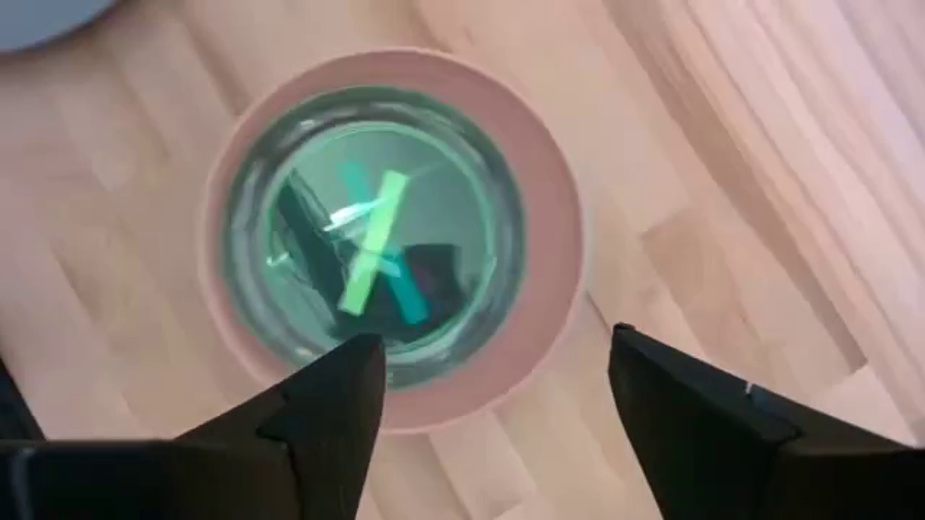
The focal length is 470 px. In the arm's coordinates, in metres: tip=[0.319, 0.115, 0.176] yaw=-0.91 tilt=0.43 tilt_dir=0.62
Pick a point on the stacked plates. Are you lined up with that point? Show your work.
Stacked plates: pixel (393, 237)
Going straight down, the gripper lands at: (474, 317)
Gap right in the image ~ -0.044 m
Gap up in the image ~ 0.043 m
Image right, in the arm's axes = (cos(yaw), sin(yaw)) = (cos(-0.91), sin(-0.91)) = (0.614, -0.790)
Image up, in the arm's axes = (-sin(yaw), cos(yaw)) = (0.790, 0.614)
Move = gap right * image right + gap up * image up = -0.044 * (0.614, -0.790) + 0.043 * (0.790, 0.614) = (0.007, 0.061) m
Goal = tip + move = (0.319, 0.115) + (0.007, 0.061) = (0.326, 0.176) m
Distance to move = sqrt(0.007**2 + 0.061**2) = 0.061 m
Lined up (within 0.02 m)? 0.061 >= 0.02, so no
